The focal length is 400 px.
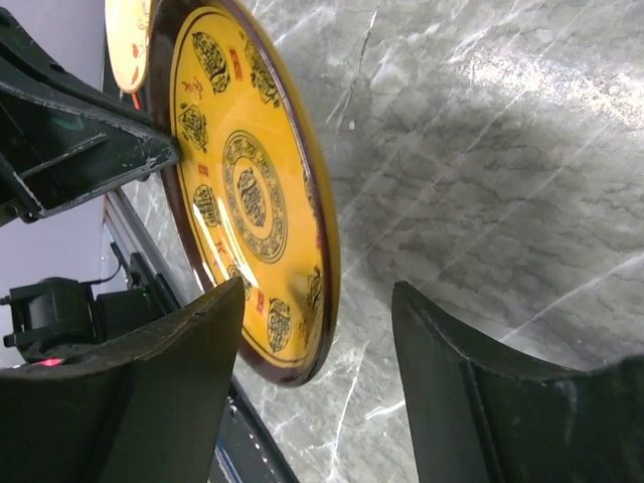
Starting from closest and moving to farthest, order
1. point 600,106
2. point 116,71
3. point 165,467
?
point 165,467 < point 600,106 < point 116,71

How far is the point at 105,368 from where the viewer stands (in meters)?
0.066

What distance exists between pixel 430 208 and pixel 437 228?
11mm

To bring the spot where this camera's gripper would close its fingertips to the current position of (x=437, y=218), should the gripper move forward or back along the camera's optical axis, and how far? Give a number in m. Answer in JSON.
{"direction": "forward", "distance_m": 0.042}

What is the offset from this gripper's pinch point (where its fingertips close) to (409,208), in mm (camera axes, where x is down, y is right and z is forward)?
(-34, 46, 54)

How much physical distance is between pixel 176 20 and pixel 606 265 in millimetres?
181

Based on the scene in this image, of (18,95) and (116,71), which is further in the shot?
(116,71)

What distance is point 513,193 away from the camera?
0.532ft

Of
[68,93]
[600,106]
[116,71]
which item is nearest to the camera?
[600,106]

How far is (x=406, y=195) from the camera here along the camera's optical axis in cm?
20.4

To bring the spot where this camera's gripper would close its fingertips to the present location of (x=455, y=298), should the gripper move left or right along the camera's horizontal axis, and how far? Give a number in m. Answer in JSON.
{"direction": "right", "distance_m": 0.065}

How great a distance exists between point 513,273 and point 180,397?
13.6 centimetres

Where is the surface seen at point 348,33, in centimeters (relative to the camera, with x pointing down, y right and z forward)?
(-11.9, 1.1, 22.7)

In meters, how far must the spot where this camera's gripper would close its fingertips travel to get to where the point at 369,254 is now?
0.083

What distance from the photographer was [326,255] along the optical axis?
0.324 feet

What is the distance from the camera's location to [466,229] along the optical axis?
0.589 ft

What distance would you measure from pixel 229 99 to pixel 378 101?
0.092 m

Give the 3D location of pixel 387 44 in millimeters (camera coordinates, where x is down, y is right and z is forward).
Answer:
(-102, 31, 206)

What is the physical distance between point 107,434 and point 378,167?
18.2cm

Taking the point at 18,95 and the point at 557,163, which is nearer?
the point at 557,163

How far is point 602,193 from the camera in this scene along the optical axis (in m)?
0.139

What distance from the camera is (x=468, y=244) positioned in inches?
7.07

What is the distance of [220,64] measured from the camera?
0.146m

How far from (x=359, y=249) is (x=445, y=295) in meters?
0.060

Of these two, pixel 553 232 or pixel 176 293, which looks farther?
pixel 176 293

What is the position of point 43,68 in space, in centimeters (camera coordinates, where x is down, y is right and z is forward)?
(-8.6, -14.5, 19.8)

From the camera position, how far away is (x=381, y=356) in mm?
225
